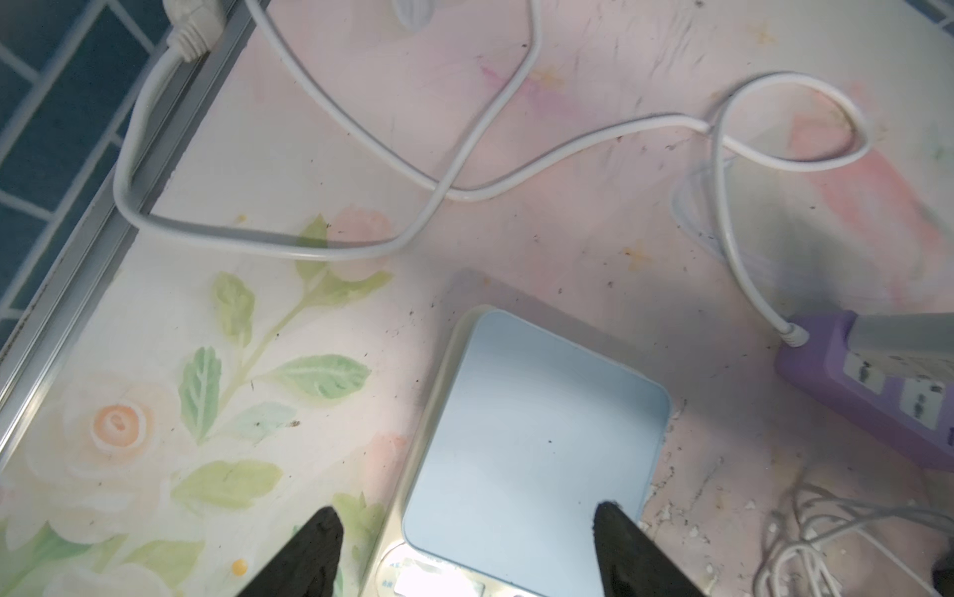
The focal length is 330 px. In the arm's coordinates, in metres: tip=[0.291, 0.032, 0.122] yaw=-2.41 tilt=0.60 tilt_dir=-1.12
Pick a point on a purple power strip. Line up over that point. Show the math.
Purple power strip: pixel (852, 396)
Going straight down, the gripper lands at: (438, 439)
Offset right in the picture: about 0.277 m
Offset up in the picture: about 0.013 m
Picture right, in the arm's axes = (cos(yaw), sin(yaw)) = (cos(-2.41), sin(-2.41)) = (-0.744, -0.668)
Picture up, in the arm's axes = (-sin(yaw), cos(yaw)) = (0.668, -0.744)
Move = offset right * picture right + offset up * picture up = 0.277 * (-0.744, -0.668) + 0.013 * (0.668, -0.744) = (-0.197, -0.195) m
New position = tip + move = (0.291, 0.032) + (-0.197, -0.195) = (0.094, -0.163) m
Length of the move = sqrt((-0.197)^2 + (-0.195)^2) = 0.277 m
Lined up before moving (within 0.02 m)? 0.277 >= 0.02, so no
